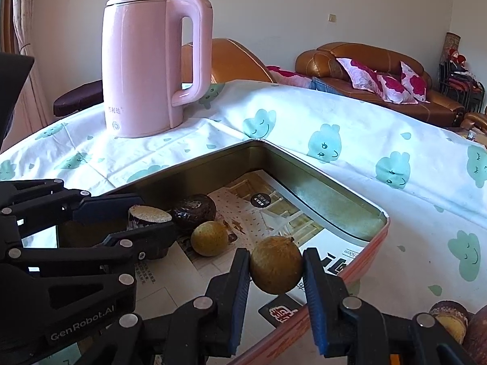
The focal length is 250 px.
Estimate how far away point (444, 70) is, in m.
2.705
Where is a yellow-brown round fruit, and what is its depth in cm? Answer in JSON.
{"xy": [275, 266], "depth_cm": 10.6}
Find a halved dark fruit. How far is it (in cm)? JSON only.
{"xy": [448, 319], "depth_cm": 11.0}
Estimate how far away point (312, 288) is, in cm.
8.9
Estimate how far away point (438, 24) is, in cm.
256.8
